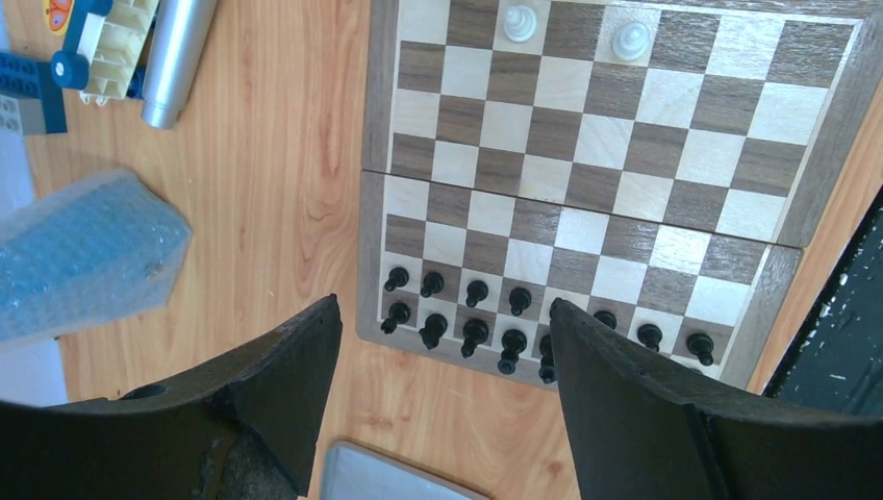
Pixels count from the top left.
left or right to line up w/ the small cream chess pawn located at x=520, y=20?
Right
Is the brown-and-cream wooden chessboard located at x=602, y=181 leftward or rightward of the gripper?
Right
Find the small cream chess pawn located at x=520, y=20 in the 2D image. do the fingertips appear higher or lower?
Lower
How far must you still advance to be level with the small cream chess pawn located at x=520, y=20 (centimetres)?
19.5 cm
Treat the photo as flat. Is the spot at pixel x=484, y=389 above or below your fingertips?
Below
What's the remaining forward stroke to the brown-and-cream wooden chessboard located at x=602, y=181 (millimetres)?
134 mm
